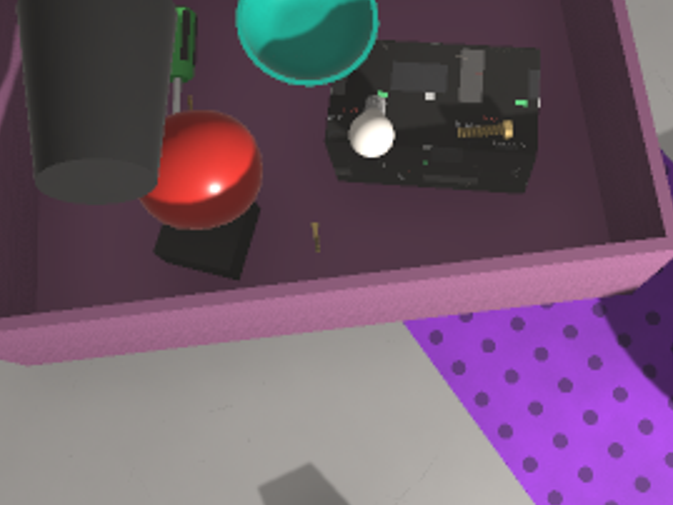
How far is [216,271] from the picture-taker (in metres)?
0.55

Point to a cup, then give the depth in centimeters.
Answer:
[96, 83], 43.1 centimeters

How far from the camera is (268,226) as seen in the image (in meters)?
0.57

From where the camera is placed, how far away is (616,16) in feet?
1.49

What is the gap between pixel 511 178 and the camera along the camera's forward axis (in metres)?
0.53

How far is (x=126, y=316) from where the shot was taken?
1.462 feet

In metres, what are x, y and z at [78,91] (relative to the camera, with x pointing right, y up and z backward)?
(-0.126, 0.080, -0.429)

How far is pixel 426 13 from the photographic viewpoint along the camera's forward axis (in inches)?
23.39

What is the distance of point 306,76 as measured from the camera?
0.50 m

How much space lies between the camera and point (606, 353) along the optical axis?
0.53 meters
